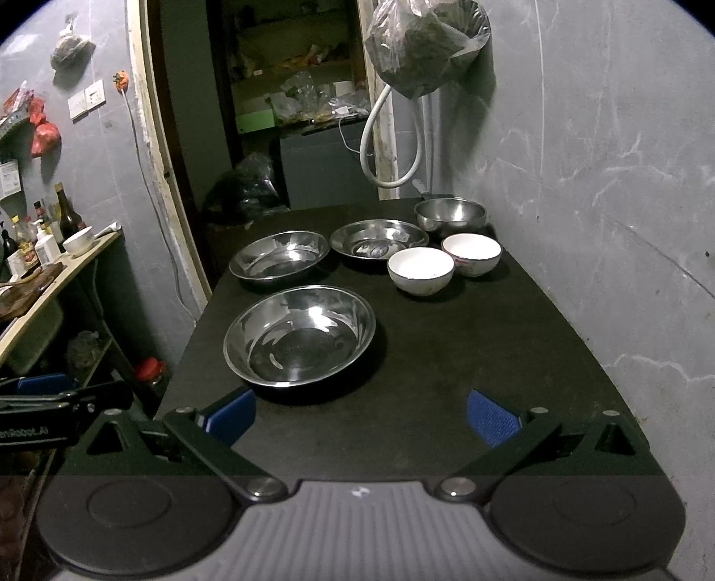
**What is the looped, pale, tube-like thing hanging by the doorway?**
A hose

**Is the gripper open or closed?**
Open

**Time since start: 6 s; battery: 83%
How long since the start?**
6 s

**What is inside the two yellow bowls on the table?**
The two small bowls are white on the outside, not yellow, and nothing can be seen in them.

**How far apart are the point at column 289, row 59 and the black table at column 446, row 356 in real space, point to point? Answer in centimeters.**
about 219.6 cm

